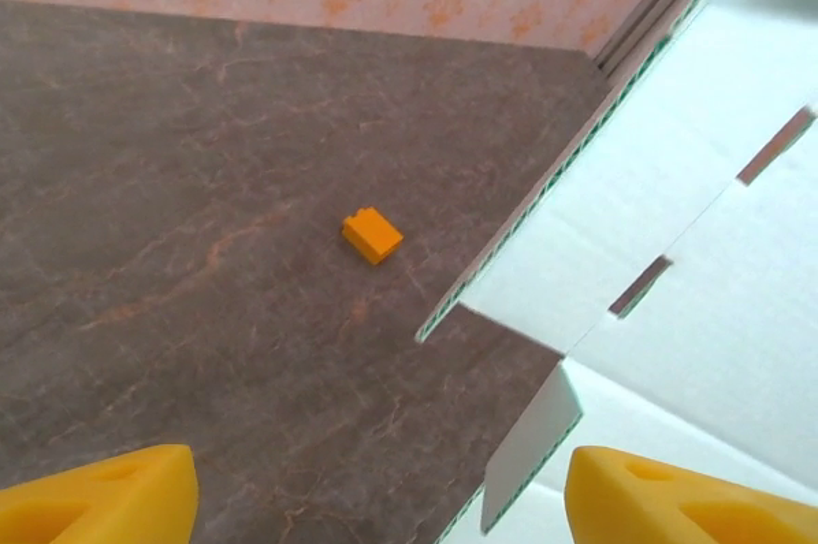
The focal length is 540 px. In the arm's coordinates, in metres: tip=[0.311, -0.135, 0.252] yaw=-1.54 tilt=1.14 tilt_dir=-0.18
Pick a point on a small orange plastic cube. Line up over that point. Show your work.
Small orange plastic cube: pixel (371, 234)
Where the gripper would land: below the image
Gap right in the image: about 0.088 m
Gap up in the image: about 0.254 m
Image right, in the arm's axes = (cos(yaw), sin(yaw)) = (cos(-1.54), sin(-1.54)) = (0.031, -1.000)
Image up, in the arm's axes = (-sin(yaw), cos(yaw)) = (1.000, 0.031)
Move = gap right * image right + gap up * image up = 0.088 * (0.031, -1.000) + 0.254 * (1.000, 0.031) = (0.257, -0.080) m
New position = tip + move = (0.311, -0.135) + (0.257, -0.080) = (0.568, -0.215) m
Length of the move = sqrt(0.257^2 + (-0.080)^2) = 0.269 m
Lined up before moving (within 0.02 m)? 0.269 >= 0.02, so no
